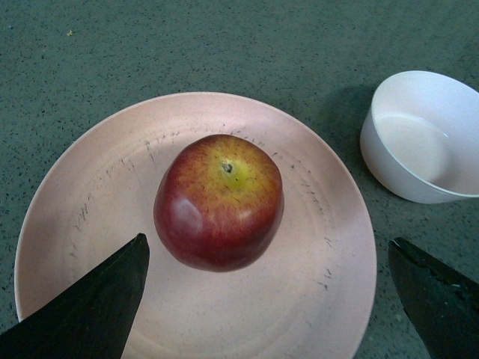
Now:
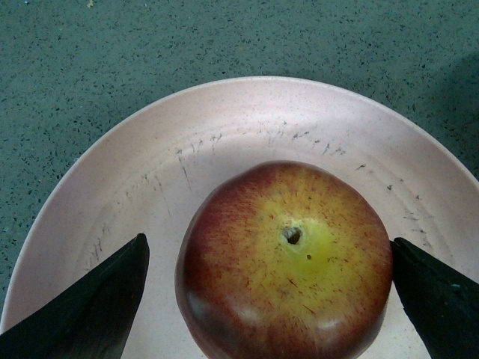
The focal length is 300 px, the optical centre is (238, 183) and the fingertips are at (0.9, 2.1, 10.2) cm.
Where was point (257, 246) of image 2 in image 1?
[208, 170]
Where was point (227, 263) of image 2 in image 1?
[192, 179]
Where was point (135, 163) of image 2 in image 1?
[114, 150]
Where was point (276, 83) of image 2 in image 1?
[217, 97]
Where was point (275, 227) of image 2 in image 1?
[218, 162]
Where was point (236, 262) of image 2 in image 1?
[197, 179]
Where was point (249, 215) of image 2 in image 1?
[203, 156]
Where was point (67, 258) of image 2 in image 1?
[61, 217]
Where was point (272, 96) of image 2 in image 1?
[215, 106]
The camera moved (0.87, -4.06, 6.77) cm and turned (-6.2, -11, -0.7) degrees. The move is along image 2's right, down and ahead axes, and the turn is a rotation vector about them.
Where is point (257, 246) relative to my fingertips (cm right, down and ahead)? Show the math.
Same point in image 1: (208, 170)
Lens distortion: small
Without the rotation = (208, 170) rotated by (6.2, 11, 0.7) degrees = (266, 137)
Parallax in y = 137 - 246 = -109 px
Pixels from centre = 137 - 183 = -46 px
Depth = (focal length · move down - pixels from centre · move ahead) / parallax = (300 · (-4.06) - (-46) · 6.77) / (-109) = (-1218 - (-311.42)) / (-109) = -906.58 / (-109) = 8.3 cm
Right of the camera = (x - centre x) · depth / focal length = (257 - 238) · 8.3 / 300 = 0.5 cm
Down from the camera = (y - centre y) · depth / focal length = (246 - 183) · 8.3 / 300 = 1.7 cm
From the fingertips = (right, down, depth) - fingertips = (0.5, 1.7, 8.3) - (0.9, 2.1, 10.2) = (-0.4, -0.4, -1.9) cm
If I closed now, would that point be between the fingertips? maybe
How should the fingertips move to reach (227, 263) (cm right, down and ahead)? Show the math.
Same point in image 1: (192, 179)
Lens distortion: small
Without the rotation = (192, 179) rotated by (6.2, 11, 0.7) degrees = (250, 146)
Parallax in y = 146 - 263 = -117 px
Pixels from centre = 146 - 183 = -37 px
Depth = (focal length · move down - pixels from centre · move ahead) / parallax = (300 · (-4.06) - (-37) · 6.77) / (-117) = (-1218 - (-250.49)) / (-117) = -967.51 / (-117) = 8.3 cm
Right of the camera = (x - centre x) · depth / focal length = (227 - 238) · 8.3 / 300 = -0.3 cm
Down from the camera = (y - centre y) · depth / focal length = (263 - 183) · 8.3 / 300 = 2.2 cm
From the fingertips = (right, down, depth) - fingertips = (-0.3, 2.2, 8.3) - (0.9, 2.1, 10.2) = (-1.2, 0.1, -1.9) cm
If I closed now, would that point be between the fingertips? yes
